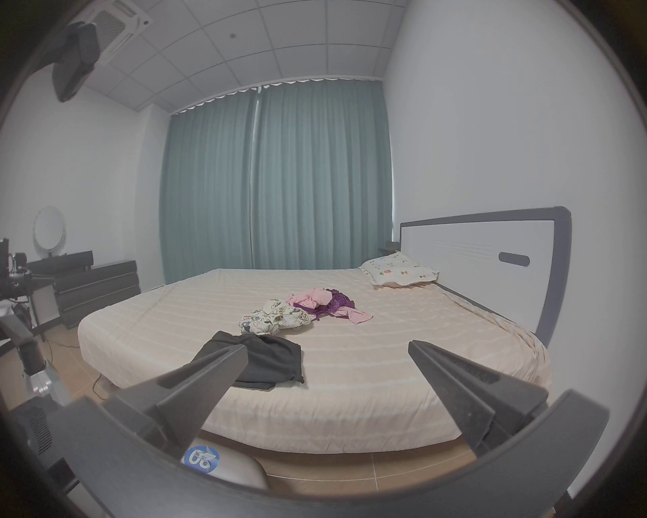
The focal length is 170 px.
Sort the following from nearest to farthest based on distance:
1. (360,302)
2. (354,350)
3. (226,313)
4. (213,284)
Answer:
1. (354,350)
2. (226,313)
3. (360,302)
4. (213,284)

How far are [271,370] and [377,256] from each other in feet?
6.118

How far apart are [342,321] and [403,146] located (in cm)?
174.3

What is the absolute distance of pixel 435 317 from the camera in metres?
0.637

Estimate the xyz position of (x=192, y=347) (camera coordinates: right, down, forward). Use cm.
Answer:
(-42.7, 28.4, 45.0)

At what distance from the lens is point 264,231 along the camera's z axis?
2.005m

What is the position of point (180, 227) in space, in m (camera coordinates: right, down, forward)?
(-2.020, -0.463, 2.035)

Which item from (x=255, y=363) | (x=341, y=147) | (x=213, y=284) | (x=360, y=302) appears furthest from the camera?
(x=341, y=147)

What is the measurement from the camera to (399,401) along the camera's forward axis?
0.985 ft

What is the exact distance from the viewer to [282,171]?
1.891 metres

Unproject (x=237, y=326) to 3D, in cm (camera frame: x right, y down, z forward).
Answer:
(-33.3, 26.0, 61.6)

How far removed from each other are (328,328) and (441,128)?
1.373 meters

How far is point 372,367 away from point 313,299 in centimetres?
37.3

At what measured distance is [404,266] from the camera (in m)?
1.131

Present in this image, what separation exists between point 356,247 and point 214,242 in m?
1.813

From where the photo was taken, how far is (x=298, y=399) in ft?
1.081

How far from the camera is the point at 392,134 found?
5.495 ft

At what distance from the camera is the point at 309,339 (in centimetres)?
55.4

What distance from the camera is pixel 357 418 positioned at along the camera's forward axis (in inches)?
11.80

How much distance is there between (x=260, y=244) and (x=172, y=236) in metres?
1.458

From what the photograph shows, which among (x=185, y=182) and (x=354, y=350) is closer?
(x=354, y=350)

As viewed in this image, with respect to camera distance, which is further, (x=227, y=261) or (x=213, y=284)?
(x=227, y=261)

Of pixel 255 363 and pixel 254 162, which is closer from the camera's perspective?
pixel 255 363
